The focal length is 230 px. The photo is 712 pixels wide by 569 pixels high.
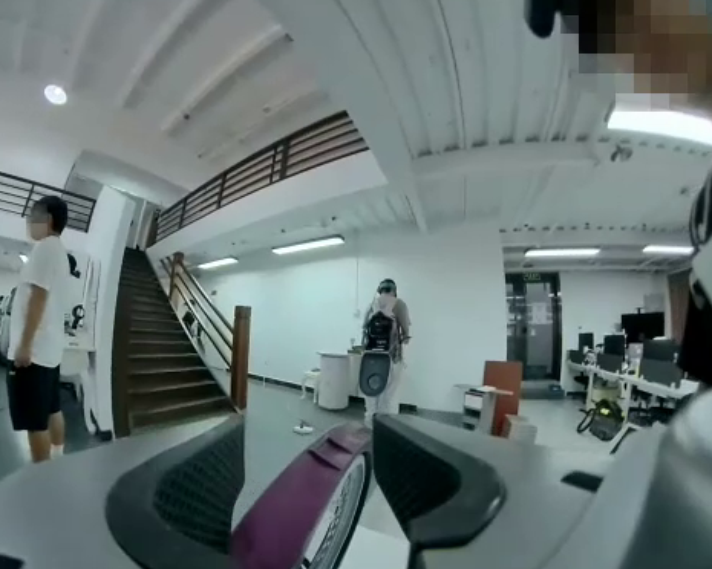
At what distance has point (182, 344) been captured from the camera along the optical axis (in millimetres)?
2517

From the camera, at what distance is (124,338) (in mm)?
1204

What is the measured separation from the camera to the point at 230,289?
433.5cm

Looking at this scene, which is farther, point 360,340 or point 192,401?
point 360,340

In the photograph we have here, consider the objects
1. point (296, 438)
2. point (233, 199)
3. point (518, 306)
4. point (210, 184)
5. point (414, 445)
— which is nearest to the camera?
point (414, 445)

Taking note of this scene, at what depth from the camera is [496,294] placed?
2736 millimetres

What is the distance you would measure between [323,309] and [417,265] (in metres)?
1.506

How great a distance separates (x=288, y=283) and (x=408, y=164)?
271.6 centimetres

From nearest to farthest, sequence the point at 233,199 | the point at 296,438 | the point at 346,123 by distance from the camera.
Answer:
the point at 296,438, the point at 346,123, the point at 233,199

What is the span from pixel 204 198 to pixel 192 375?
125.41 inches

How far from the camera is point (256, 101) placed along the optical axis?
4.219 metres

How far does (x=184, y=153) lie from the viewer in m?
4.854

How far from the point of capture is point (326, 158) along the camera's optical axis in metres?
2.641

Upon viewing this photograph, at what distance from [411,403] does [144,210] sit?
7745 millimetres

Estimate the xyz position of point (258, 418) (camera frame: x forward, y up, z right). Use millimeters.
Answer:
(2102, -1465, -1025)

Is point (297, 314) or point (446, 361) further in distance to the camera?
point (297, 314)

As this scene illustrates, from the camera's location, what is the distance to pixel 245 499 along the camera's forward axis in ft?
2.985

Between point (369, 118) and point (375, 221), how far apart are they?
1929mm

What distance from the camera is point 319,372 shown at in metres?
2.853

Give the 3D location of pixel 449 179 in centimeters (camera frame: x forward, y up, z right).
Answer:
(227.2, 106.3, 96.7)

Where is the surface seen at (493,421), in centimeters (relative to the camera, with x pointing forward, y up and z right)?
(222.5, -146.9, 160.6)

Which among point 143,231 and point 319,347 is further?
point 143,231

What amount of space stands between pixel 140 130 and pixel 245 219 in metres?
4.894
